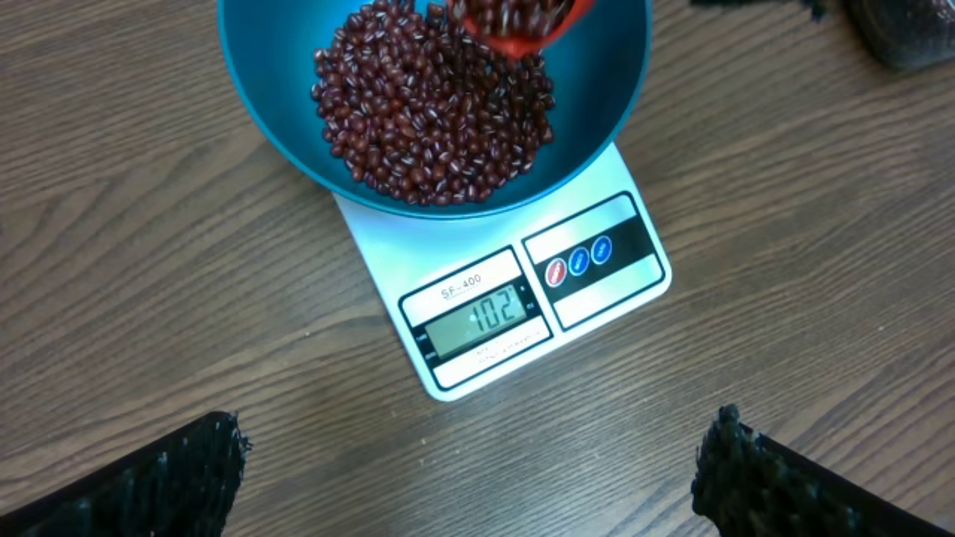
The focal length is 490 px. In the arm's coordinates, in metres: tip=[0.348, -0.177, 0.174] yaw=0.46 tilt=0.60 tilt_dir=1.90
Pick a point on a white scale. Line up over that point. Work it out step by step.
White scale: at (499, 284)
Going straight down, the gripper lands at: (449, 375)
Error right in the image ~ 0.025 m
Error up in the image ~ 0.049 m
Image right, in the arm's axes = (cos(yaw), sin(yaw)) = (cos(0.46), sin(0.46)) = (0.896, 0.444)
Image up, in the arm's axes = (-sin(yaw), cos(yaw)) = (-0.444, 0.896)
Move = error right * image right + error up * image up = 0.025 * (0.896, 0.444) + 0.049 * (-0.444, 0.896) = (0.001, 0.055) m
Target = tip + move = (0.348, -0.177) + (0.001, 0.055) = (0.349, -0.122) m
Distance to move = sqrt(0.001**2 + 0.055**2) = 0.055 m
Lined up to begin with (within 0.02 m)? 0.055 >= 0.02, so no
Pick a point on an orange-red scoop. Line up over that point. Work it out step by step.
Orange-red scoop: at (515, 46)
Going straight down, the gripper lands at: (449, 375)
Error right in the image ~ 0.016 m
Error up in the image ~ 0.118 m
Image right, in the arm's axes = (cos(yaw), sin(yaw)) = (cos(0.46), sin(0.46)) = (0.896, 0.444)
Image up, in the arm's axes = (-sin(yaw), cos(yaw)) = (-0.444, 0.896)
Move = error right * image right + error up * image up = 0.016 * (0.896, 0.444) + 0.118 * (-0.444, 0.896) = (-0.038, 0.113) m
Target = tip + move = (0.348, -0.177) + (-0.038, 0.113) = (0.310, -0.064) m
Distance to move = sqrt((-0.038)**2 + 0.113**2) = 0.119 m
Lined up to begin with (within 0.02 m)? 0.119 >= 0.02, so no
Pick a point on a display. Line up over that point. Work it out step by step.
Display: at (488, 313)
Going straight down, the gripper lands at: (449, 375)
Error right in the image ~ 0.020 m
Error up in the image ~ 0.033 m
Image right, in the arm's axes = (cos(yaw), sin(yaw)) = (cos(0.46), sin(0.46)) = (0.896, 0.444)
Image up, in the arm's axes = (-sin(yaw), cos(yaw)) = (-0.444, 0.896)
Move = error right * image right + error up * image up = 0.020 * (0.896, 0.444) + 0.033 * (-0.444, 0.896) = (0.003, 0.038) m
Target = tip + move = (0.348, -0.177) + (0.003, 0.038) = (0.351, -0.139) m
Distance to move = sqrt(0.003**2 + 0.038**2) = 0.038 m
Lined up to begin with (within 0.02 m)? 0.038 >= 0.02, so no
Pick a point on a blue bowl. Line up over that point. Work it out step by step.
Blue bowl: at (273, 30)
Going straight down, the gripper lands at: (449, 375)
Error right in the image ~ -0.082 m
Error up in the image ~ 0.152 m
Image right, in the arm's axes = (cos(yaw), sin(yaw)) = (cos(0.46), sin(0.46)) = (0.896, 0.444)
Image up, in the arm's axes = (-sin(yaw), cos(yaw)) = (-0.444, 0.896)
Move = error right * image right + error up * image up = -0.082 * (0.896, 0.444) + 0.152 * (-0.444, 0.896) = (-0.141, 0.100) m
Target = tip + move = (0.348, -0.177) + (-0.141, 0.100) = (0.207, -0.077) m
Distance to move = sqrt((-0.141)**2 + 0.100**2) = 0.173 m
Lined up to begin with (within 0.02 m)? 0.173 >= 0.02, so no
